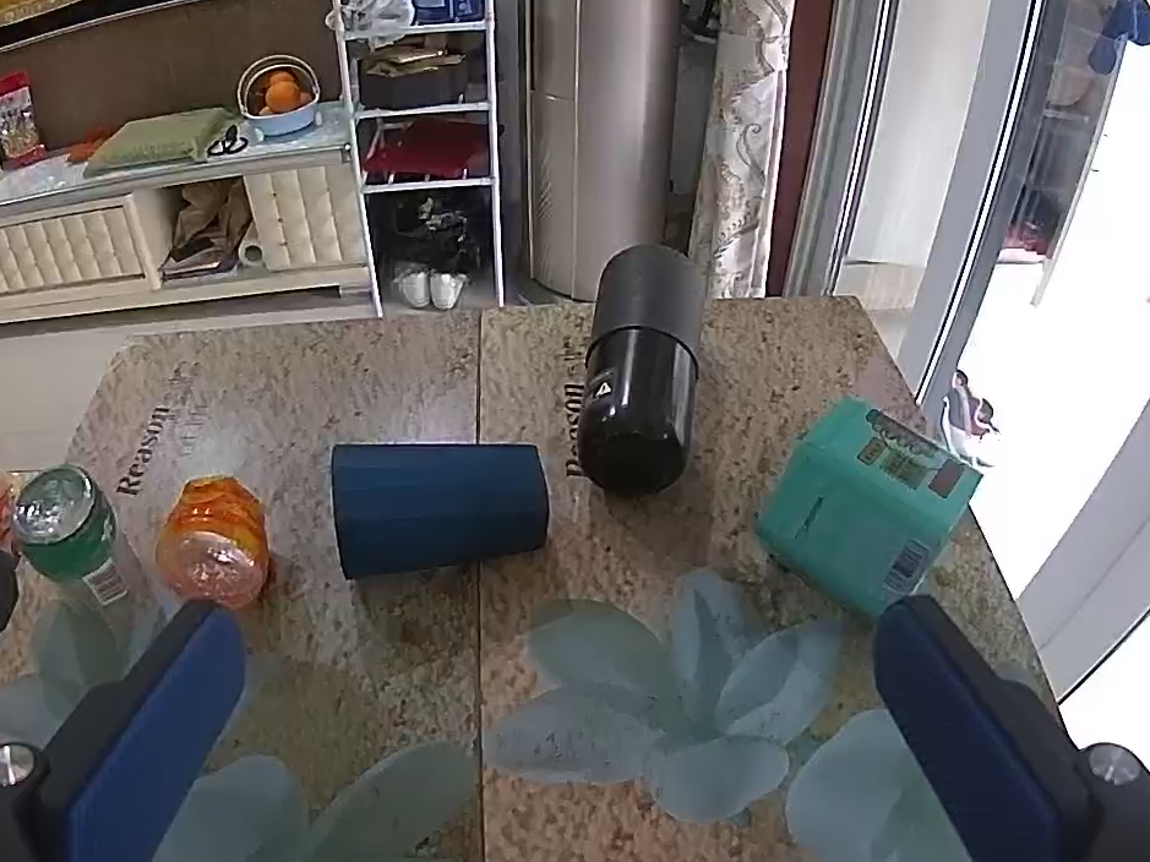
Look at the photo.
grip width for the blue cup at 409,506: 6.5 cm.
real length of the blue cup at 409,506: 11.4 cm.
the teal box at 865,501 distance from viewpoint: 34.4 cm.
